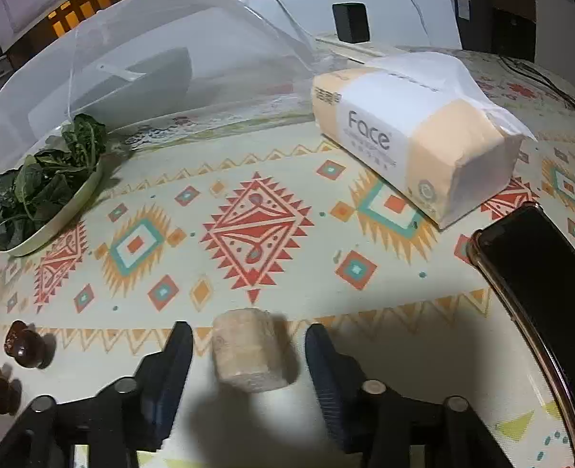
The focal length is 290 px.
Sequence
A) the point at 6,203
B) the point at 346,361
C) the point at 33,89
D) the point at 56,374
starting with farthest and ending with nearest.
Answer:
the point at 33,89 > the point at 6,203 > the point at 56,374 > the point at 346,361

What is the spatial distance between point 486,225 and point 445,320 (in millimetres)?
76

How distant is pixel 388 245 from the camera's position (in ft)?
0.531

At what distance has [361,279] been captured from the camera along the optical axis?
15.1 centimetres

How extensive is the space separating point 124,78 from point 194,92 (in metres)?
0.097

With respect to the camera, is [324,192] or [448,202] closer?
[448,202]

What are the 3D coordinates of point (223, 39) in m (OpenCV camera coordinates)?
(-0.059, -0.207, 0.256)

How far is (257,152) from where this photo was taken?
9.77 inches

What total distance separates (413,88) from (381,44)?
0.970 ft

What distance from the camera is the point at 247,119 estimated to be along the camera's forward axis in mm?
269

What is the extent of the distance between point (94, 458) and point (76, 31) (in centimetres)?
49.5

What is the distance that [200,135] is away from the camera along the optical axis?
0.932 feet

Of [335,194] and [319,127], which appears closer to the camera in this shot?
[335,194]

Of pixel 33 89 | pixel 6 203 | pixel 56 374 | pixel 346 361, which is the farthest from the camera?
pixel 33 89

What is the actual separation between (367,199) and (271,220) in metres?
0.065

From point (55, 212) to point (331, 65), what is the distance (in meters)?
0.292

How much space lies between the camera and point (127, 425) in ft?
0.186

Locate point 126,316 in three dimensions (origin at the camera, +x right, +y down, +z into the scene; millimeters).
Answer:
(-98, 50, 156)

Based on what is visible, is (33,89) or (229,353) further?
(33,89)

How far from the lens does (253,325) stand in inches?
4.52

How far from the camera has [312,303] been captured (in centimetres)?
14.6

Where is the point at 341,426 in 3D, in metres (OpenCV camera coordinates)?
(0.017, 0.052, 0.067)

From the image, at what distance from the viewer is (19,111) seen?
32.1 centimetres
